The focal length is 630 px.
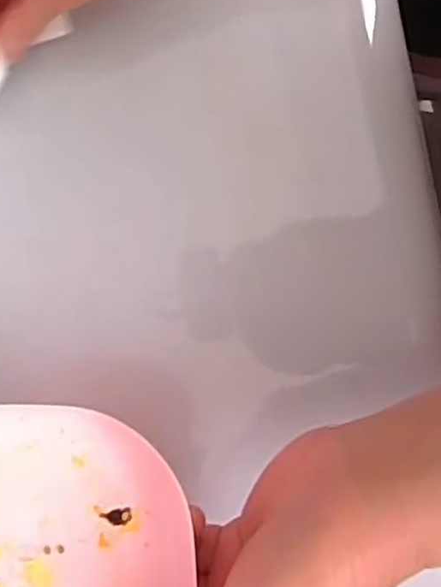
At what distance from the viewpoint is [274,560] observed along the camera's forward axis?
0.756ft

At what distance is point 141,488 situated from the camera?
26.0 cm

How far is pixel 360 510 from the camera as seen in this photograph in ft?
0.770

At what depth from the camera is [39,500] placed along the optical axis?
26.3 cm

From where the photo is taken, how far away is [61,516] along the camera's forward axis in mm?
263

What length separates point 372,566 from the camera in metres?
0.229

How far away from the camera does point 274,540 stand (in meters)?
0.236
